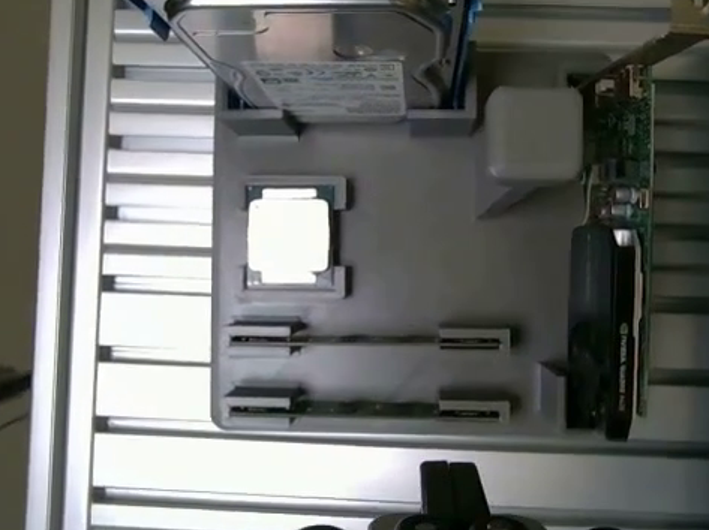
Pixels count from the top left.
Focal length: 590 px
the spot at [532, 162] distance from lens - 6.9 inches
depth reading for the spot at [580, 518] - 12.3 inches
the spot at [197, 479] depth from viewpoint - 13.3 inches
